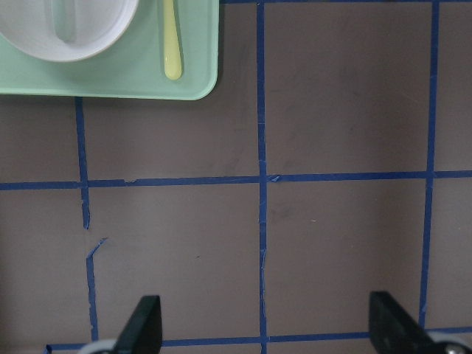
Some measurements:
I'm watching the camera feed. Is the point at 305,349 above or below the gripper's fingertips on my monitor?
below

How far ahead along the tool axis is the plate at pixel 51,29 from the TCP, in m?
0.298

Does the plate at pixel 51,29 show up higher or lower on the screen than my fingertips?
higher

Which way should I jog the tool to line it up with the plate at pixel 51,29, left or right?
left

